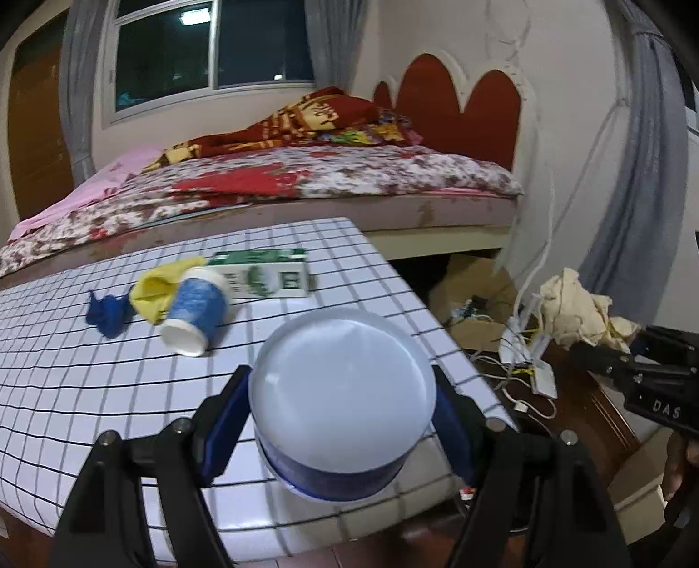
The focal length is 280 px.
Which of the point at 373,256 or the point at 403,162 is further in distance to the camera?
the point at 403,162

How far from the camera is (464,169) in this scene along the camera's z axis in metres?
0.777

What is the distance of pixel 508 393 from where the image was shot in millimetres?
715

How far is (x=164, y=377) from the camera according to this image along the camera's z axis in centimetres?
23.5

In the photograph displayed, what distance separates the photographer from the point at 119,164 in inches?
44.65

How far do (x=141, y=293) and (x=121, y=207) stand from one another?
0.400m

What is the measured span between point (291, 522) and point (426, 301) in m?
0.998

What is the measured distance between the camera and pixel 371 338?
4.32 inches

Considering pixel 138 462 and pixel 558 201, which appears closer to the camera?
pixel 138 462

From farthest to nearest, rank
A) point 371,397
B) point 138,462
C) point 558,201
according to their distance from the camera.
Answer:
point 558,201
point 371,397
point 138,462

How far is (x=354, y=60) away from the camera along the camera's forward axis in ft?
5.201

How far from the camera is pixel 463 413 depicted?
8.0 centimetres

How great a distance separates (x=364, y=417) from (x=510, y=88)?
3.880 ft

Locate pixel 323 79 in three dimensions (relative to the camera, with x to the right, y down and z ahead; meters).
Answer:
(-0.164, -1.469, 1.595)

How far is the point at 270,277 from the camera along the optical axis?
33.8 cm

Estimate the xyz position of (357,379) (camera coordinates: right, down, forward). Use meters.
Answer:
(0.003, 0.034, 0.096)

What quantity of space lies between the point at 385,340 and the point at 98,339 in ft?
1.300

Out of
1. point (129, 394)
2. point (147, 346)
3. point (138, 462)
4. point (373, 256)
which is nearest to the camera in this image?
point (138, 462)

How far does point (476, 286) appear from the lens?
1031 mm

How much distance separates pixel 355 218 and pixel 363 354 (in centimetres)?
62.1

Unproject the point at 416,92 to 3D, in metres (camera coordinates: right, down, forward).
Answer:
(0.387, -1.081, 1.269)

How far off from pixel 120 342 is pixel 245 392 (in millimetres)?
310
